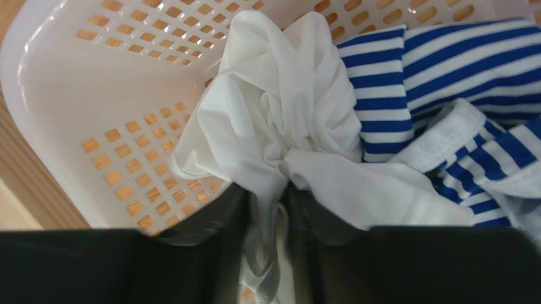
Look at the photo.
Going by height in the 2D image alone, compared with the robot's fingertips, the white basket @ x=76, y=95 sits higher.
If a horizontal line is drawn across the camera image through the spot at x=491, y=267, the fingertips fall above it.
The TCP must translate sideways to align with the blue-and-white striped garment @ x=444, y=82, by 6.7 centimetres right.
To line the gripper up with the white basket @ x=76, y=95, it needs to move 9.9 centimetres left.
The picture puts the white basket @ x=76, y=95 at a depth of 14.0 centimetres.
